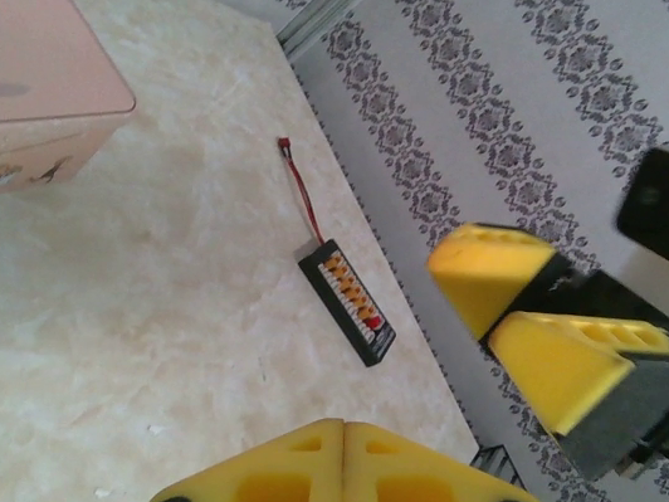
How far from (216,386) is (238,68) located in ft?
1.417

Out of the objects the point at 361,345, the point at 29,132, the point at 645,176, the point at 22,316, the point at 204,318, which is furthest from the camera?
the point at 361,345

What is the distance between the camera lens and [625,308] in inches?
8.25

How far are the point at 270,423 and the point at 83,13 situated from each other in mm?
415

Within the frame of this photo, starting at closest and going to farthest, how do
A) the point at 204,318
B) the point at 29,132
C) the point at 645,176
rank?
the point at 645,176
the point at 29,132
the point at 204,318

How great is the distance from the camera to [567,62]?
641 mm

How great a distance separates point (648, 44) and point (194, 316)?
608 mm

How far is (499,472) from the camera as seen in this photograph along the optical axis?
0.684 m

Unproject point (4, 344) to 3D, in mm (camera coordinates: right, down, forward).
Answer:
(-192, 54, 286)

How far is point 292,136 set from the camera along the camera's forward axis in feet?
2.205

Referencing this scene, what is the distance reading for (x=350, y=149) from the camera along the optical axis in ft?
2.688

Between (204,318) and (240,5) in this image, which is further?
(240,5)

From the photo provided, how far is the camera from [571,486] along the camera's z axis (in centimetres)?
67.8

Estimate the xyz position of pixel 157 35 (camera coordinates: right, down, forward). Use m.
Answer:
(-0.192, -0.234, 0.544)

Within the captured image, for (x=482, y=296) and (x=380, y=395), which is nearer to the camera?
(x=482, y=296)

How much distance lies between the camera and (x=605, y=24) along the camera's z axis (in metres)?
0.615

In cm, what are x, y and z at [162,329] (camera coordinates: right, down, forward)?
(-13.0, 5.9, 37.3)

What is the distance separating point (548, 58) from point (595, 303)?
1.766 feet

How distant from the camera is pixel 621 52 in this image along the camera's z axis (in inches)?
23.93

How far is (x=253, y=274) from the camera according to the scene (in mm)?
480

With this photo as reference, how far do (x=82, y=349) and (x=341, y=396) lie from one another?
0.260m

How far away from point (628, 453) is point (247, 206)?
0.413 metres

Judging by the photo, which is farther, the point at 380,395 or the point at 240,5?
the point at 240,5
